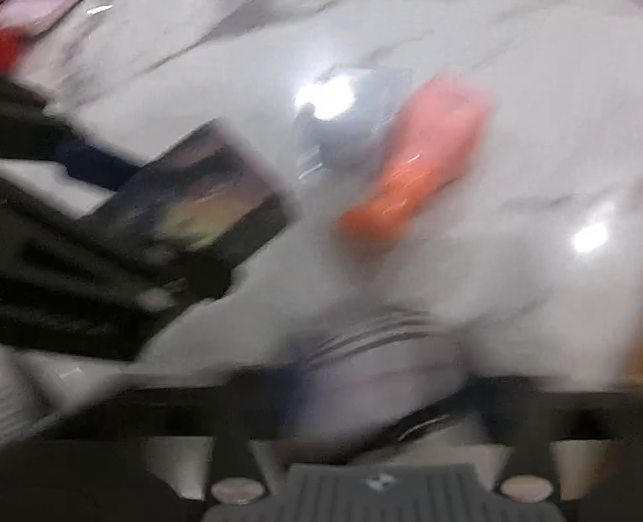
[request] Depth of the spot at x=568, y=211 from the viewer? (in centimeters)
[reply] 23.7 cm.
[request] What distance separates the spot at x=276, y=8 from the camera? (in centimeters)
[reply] 31.9 cm.
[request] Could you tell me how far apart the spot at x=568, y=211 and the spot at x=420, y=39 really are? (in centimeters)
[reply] 15.2 cm.
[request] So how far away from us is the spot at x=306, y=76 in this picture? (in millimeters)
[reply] 279 mm.
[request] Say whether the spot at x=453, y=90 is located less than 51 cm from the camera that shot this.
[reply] Yes.
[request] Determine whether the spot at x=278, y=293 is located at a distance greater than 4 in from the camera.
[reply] Yes.
